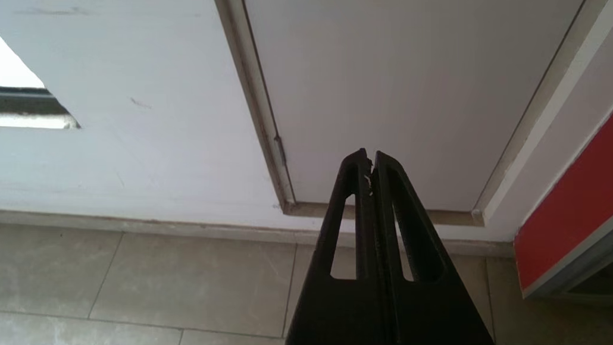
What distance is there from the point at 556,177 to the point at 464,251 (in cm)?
43.1

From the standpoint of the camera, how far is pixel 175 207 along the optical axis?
114.5 cm

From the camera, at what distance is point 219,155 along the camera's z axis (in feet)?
2.954

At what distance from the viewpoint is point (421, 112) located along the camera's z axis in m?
0.745

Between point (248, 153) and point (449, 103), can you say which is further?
point (248, 153)

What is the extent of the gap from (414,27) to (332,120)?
0.263 meters

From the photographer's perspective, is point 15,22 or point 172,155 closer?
point 15,22

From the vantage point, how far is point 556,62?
23.84 inches

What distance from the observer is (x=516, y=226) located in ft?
3.222

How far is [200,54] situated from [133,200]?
0.646 meters

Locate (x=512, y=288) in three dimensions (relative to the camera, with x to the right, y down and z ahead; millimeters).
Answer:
(606, 339, 1082)

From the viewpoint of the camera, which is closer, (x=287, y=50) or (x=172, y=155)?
(x=287, y=50)

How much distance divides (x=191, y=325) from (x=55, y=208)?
0.575m

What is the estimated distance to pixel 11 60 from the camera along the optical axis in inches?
32.59

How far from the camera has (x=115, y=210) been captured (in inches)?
48.15

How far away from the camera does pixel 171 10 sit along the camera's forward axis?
596 mm

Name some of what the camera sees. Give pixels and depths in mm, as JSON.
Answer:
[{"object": "tiled floor", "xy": [133, 283], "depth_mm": 1215}]

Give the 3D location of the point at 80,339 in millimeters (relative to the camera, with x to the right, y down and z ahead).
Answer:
(-644, 480, 1143)
